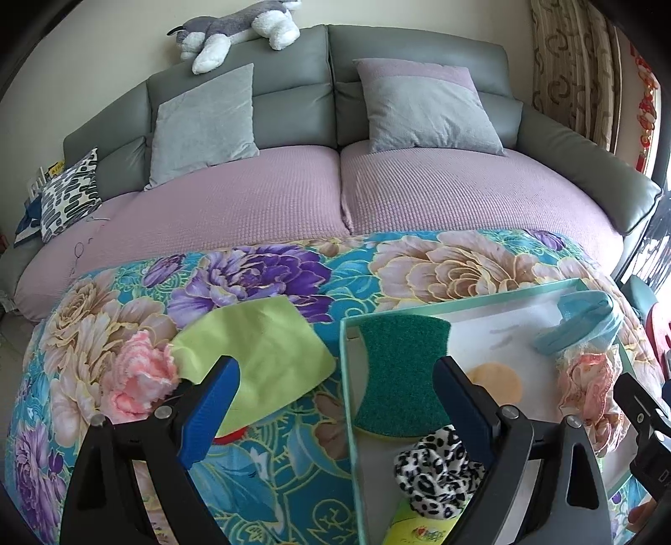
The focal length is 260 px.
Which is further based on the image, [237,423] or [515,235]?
[515,235]

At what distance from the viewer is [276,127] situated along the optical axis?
0.70m

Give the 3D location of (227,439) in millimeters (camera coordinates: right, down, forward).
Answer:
(-86, 122, 170)

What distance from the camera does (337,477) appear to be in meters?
0.15

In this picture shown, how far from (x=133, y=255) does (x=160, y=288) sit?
0.18 metres

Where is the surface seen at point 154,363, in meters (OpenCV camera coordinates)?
(-0.156, 0.065, 0.176)

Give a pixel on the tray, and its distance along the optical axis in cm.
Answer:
[461,304], 21.1 cm

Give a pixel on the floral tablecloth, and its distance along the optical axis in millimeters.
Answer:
(269, 474), 151 millimeters

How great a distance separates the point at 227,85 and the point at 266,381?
88.7 centimetres

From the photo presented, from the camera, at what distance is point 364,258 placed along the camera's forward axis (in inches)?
11.87

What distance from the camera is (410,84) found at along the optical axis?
53.5cm

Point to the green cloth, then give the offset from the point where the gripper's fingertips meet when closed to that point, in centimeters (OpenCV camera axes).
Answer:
(256, 361), offset (-6.4, 2.5, 6.9)

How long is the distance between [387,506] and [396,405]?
0.255ft

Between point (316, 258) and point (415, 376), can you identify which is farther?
point (316, 258)

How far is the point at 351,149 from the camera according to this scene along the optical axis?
0.72 metres

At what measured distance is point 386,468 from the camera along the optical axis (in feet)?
0.49

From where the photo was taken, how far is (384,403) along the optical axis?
0.16 metres

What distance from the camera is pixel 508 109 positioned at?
654 mm

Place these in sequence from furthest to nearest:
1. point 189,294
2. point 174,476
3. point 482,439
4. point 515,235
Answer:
point 515,235 > point 189,294 > point 482,439 > point 174,476

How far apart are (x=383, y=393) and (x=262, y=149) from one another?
2.704 feet
